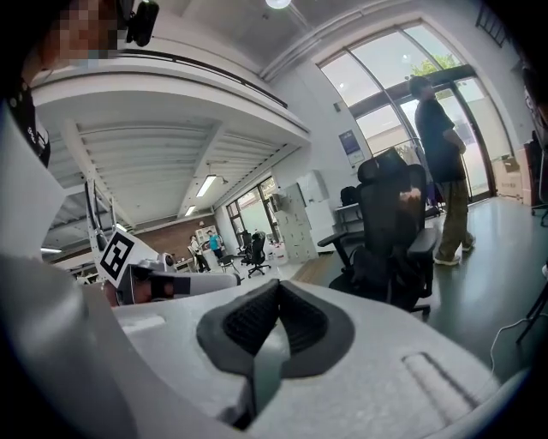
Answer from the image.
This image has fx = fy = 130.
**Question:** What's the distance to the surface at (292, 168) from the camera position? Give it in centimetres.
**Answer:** About 320.3 centimetres.

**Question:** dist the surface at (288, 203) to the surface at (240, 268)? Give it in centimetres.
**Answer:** About 269.2 centimetres.

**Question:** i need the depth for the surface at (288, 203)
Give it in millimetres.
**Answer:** About 3004 millimetres.

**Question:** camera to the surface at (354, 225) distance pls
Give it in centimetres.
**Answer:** About 244.2 centimetres.

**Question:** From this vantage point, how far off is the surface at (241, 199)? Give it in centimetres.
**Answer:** About 528.6 centimetres.

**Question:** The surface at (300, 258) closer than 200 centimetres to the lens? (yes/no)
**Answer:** No.

